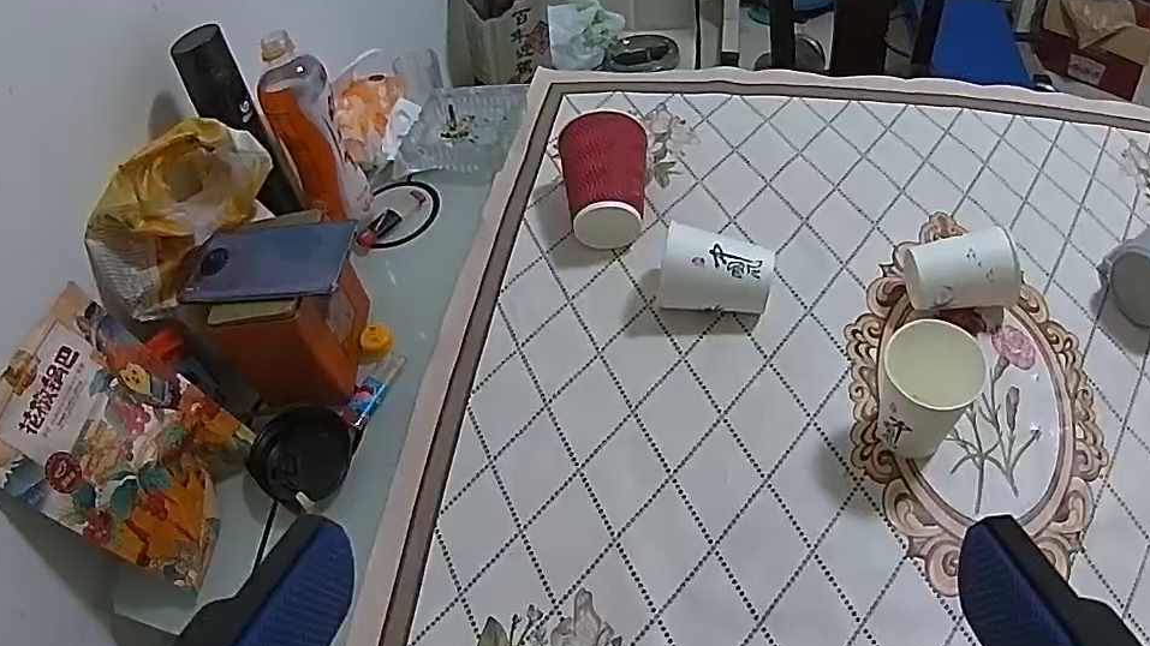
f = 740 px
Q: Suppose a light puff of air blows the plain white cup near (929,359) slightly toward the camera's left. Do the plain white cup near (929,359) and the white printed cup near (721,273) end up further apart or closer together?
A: closer together
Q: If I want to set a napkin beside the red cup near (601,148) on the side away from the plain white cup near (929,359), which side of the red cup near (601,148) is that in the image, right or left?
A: left
